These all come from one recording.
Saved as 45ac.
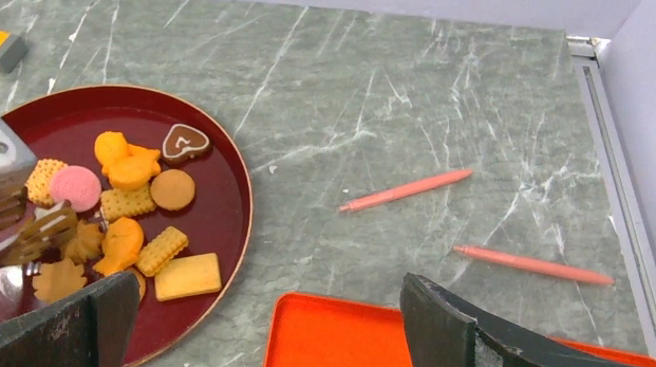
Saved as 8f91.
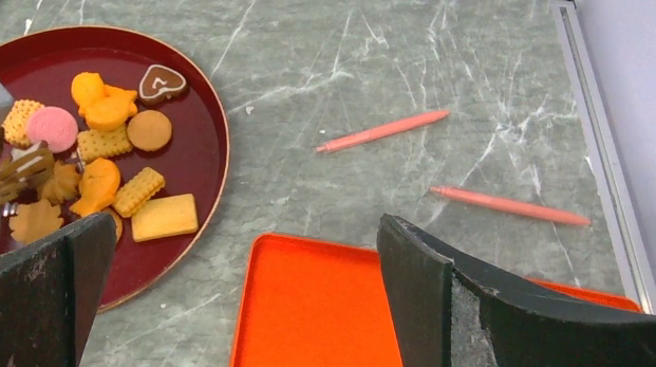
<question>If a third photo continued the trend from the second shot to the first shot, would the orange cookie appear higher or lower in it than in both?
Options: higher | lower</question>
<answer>lower</answer>
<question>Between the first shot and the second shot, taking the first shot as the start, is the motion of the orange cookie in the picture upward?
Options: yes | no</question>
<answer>yes</answer>
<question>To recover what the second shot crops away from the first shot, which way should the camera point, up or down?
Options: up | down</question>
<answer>up</answer>
